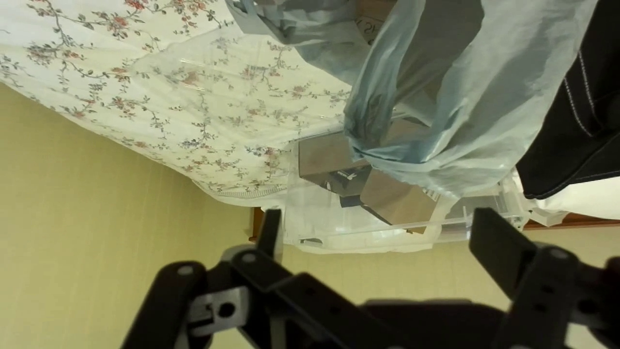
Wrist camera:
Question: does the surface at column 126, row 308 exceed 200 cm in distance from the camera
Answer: No

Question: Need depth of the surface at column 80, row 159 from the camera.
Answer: 100.4 cm, roughly.

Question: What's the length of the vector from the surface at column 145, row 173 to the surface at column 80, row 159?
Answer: Roughly 26.5 cm in a straight line.

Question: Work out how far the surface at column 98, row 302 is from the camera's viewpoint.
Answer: It's about 105.8 cm away.

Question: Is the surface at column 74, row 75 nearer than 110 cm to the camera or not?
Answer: Yes

